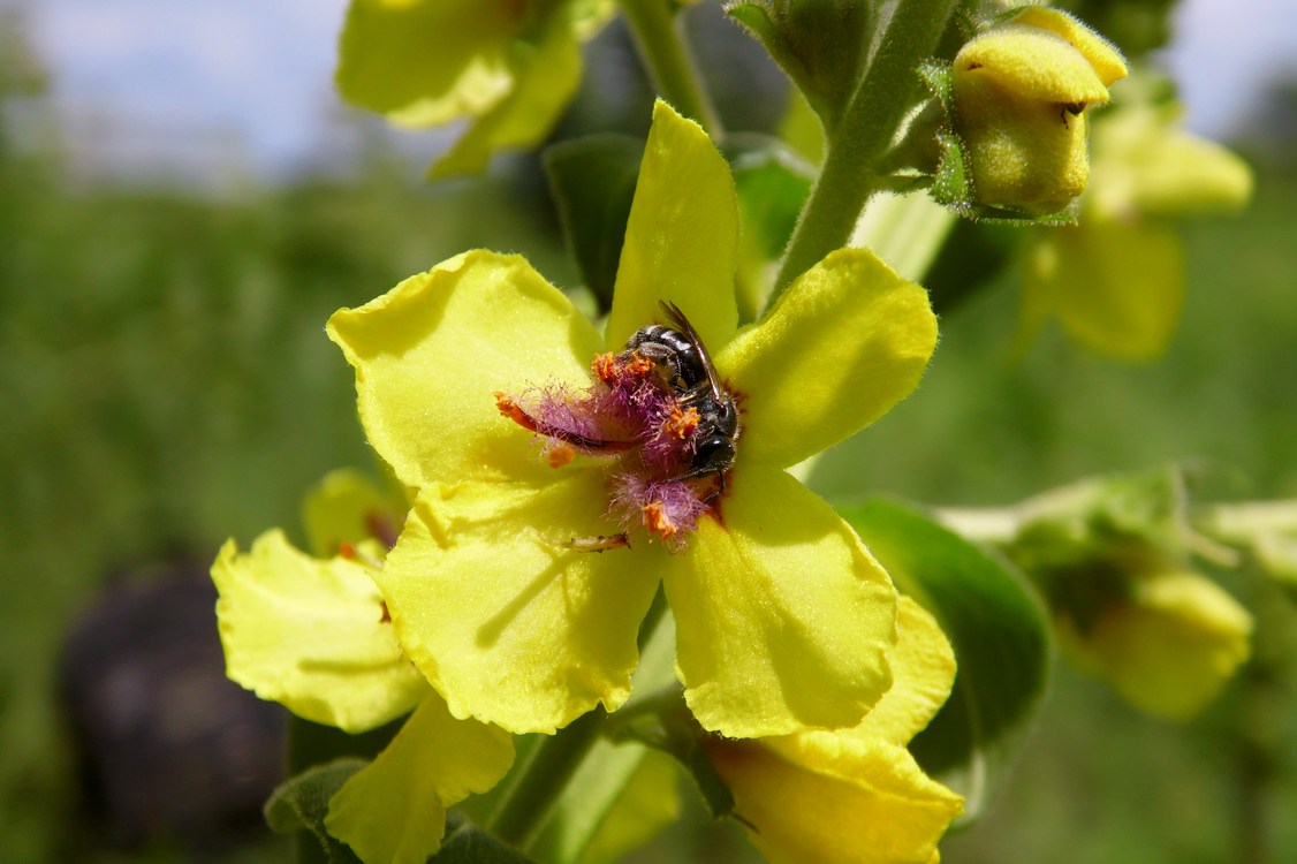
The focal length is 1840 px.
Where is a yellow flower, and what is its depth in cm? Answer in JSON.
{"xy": [541, 517], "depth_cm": 8.7}
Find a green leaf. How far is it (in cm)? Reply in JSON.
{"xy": [977, 639], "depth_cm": 11.2}
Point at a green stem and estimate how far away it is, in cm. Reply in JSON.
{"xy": [555, 764], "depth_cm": 9.5}
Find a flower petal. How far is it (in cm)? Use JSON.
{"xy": [518, 600], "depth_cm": 8.4}
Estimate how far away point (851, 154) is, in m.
0.08
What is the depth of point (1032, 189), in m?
0.08
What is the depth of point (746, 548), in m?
0.08
